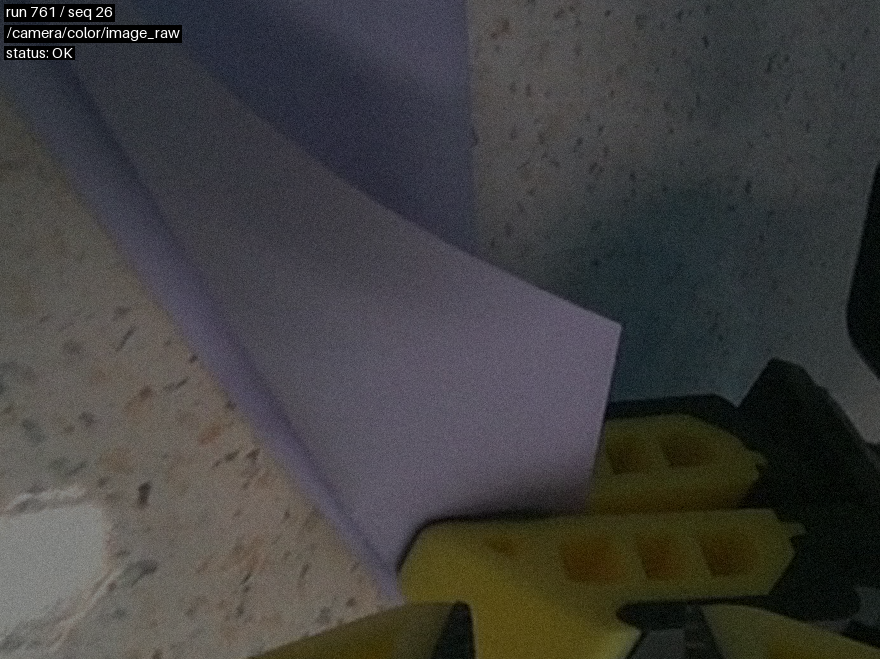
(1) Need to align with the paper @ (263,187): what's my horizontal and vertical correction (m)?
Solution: Shift it 0.041 m left and 0.026 m up.
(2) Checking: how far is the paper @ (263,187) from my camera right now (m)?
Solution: Close to 0.128 m.
